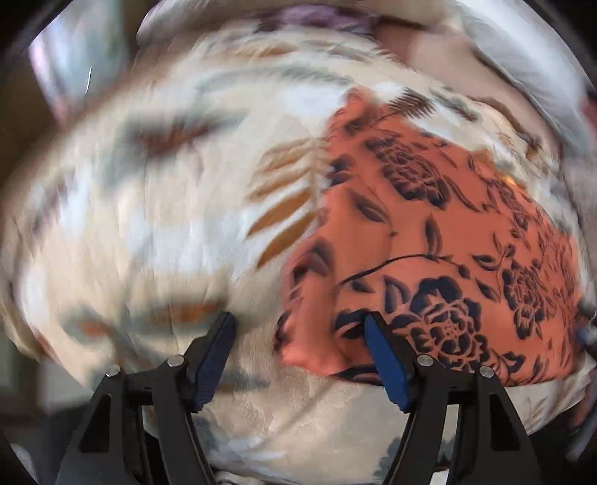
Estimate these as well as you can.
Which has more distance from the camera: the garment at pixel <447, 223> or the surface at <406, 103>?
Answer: surface at <406, 103>
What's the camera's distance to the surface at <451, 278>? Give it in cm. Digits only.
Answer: 12.2
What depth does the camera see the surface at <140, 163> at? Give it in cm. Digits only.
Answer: 14.8
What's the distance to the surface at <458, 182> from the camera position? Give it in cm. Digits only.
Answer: 16.3
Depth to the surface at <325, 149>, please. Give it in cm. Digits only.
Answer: 18.1
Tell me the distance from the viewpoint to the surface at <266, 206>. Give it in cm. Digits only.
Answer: 14.6
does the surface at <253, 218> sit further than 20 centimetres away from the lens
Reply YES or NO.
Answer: NO
